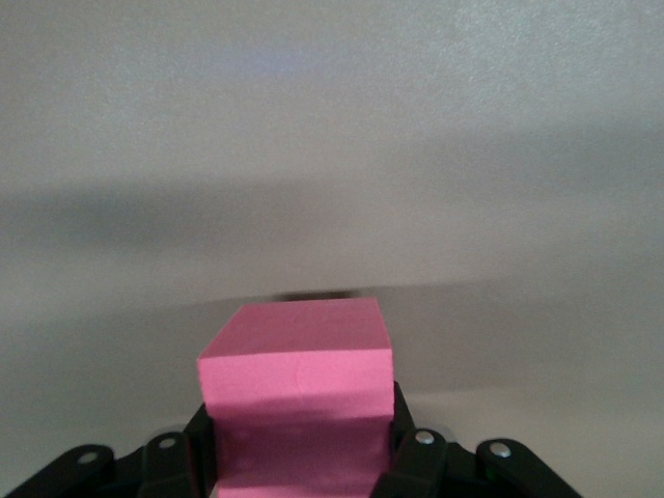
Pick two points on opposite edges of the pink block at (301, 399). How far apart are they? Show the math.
Real span ≈ 5.5 cm
Endpoints: (206, 405), (392, 395)
Apparent span = √((392 − 206)² + (405 − 395)²) = 186 px
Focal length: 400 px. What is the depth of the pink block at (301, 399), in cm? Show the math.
Depth = focal length × real span ÷ apparent span = 400 × 5.5 ÷ 186 = 11.8 cm
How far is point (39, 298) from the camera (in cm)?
19.4
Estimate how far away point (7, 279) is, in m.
0.191
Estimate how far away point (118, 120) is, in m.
0.169
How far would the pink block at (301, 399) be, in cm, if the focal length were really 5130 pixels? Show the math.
Depth = focal length × real span ÷ apparent span = 5130 × 5.5 ÷ 186 = 151.7 cm
